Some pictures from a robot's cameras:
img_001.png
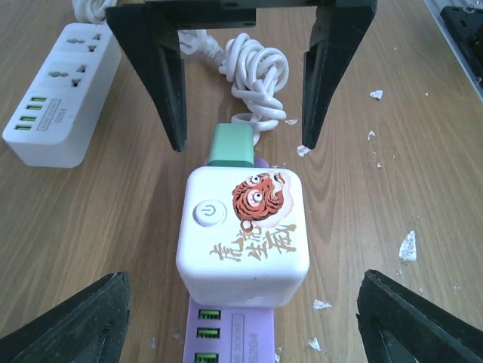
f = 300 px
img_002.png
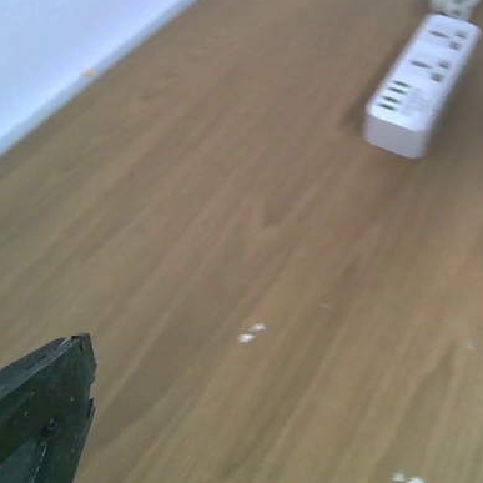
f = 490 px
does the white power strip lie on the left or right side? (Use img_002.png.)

Right

